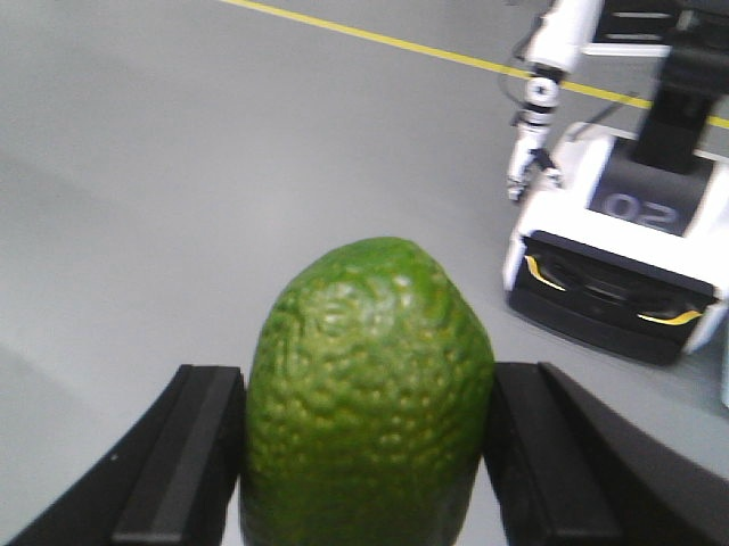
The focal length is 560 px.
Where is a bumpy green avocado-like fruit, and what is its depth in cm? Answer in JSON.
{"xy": [373, 370], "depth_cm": 10.0}
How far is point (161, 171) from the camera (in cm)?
188.1
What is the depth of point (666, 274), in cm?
117.3
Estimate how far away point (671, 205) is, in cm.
116.2
